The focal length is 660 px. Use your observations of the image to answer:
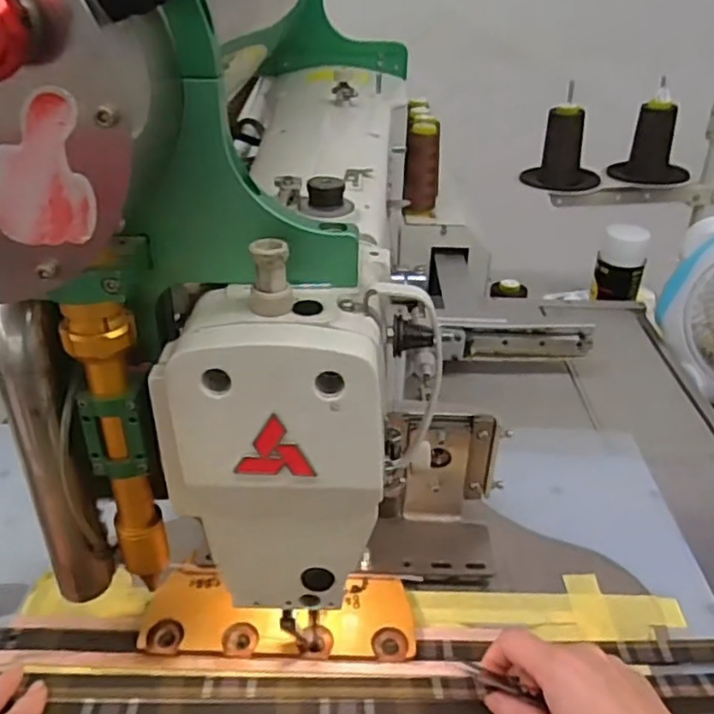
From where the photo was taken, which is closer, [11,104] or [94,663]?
[11,104]

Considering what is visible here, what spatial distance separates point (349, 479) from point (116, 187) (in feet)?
0.537

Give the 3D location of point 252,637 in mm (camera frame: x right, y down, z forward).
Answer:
(-70, 188, 444)

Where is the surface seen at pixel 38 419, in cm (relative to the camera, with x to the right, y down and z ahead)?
(-16.1, 3.2, 33.4)

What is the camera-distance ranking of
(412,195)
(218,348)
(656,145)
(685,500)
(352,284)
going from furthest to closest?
1. (656,145)
2. (412,195)
3. (685,500)
4. (352,284)
5. (218,348)

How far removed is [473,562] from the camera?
485 mm

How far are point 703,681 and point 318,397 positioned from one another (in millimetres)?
331

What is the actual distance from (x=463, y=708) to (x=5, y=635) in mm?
304

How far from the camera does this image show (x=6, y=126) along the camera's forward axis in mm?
217

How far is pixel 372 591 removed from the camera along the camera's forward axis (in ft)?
1.550

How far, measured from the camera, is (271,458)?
1.004 feet

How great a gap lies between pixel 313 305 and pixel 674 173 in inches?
34.21

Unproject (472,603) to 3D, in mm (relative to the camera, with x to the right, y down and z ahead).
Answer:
(83, 177, 475)

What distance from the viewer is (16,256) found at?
24.0 cm

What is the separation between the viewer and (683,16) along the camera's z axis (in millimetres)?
974

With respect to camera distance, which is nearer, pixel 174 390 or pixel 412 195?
pixel 174 390

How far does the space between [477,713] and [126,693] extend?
218mm

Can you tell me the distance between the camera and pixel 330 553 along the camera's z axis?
354mm

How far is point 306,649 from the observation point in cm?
43.8

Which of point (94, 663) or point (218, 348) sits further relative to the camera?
point (94, 663)

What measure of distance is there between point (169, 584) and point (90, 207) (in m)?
0.323

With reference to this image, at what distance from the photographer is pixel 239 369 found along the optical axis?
11.30 inches

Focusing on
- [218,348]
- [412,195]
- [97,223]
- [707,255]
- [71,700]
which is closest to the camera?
[97,223]
